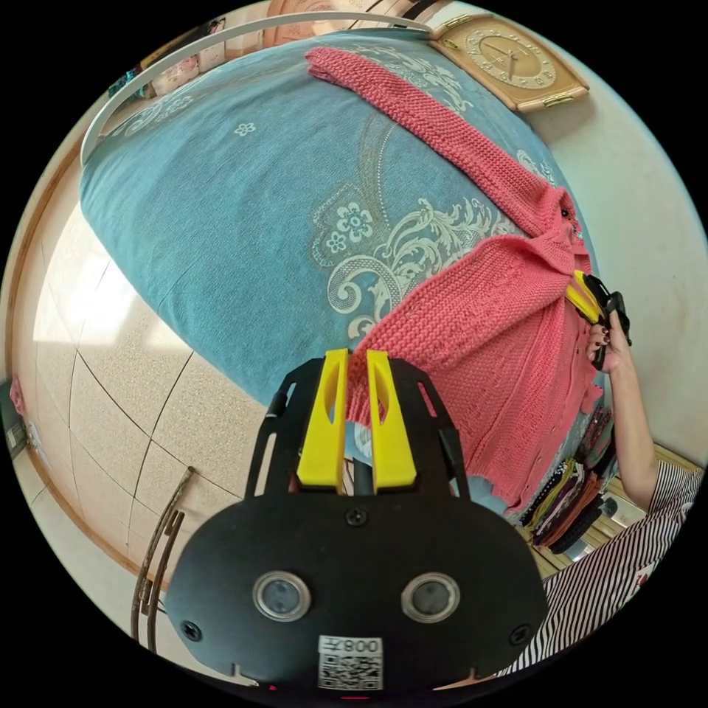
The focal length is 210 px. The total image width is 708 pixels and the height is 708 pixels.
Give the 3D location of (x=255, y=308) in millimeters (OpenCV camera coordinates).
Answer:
(-92, -47, 171)

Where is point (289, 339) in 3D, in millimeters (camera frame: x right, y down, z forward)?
(-62, -19, 185)

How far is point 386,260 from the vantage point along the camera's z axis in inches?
7.80

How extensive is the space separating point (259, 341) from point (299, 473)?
0.146 meters

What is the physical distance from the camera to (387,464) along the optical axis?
0.216 ft

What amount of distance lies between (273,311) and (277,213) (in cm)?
9.5

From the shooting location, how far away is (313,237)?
172 mm

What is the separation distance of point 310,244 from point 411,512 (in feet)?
0.669

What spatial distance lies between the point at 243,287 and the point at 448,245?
0.233 meters

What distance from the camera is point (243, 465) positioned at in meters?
0.775

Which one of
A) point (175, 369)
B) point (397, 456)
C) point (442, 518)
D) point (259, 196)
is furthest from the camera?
point (175, 369)

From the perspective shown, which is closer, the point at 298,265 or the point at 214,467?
the point at 298,265

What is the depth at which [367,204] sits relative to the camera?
0.179 metres

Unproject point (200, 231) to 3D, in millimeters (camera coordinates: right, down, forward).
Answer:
(-147, -121, 138)

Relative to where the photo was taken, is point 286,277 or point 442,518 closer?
point 442,518

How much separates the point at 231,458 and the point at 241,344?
0.857 metres

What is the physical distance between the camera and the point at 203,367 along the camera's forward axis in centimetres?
64.5

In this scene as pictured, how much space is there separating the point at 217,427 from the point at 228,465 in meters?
0.207

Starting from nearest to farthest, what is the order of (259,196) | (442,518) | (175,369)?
1. (442,518)
2. (259,196)
3. (175,369)

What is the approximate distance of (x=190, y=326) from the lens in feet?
0.517

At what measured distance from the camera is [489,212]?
22.9 centimetres

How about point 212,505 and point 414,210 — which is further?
point 212,505

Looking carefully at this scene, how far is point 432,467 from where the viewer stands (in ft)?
0.209
